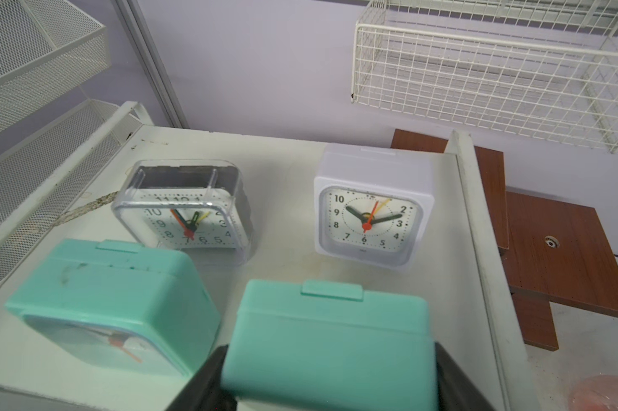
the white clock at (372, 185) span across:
5.9 cm.
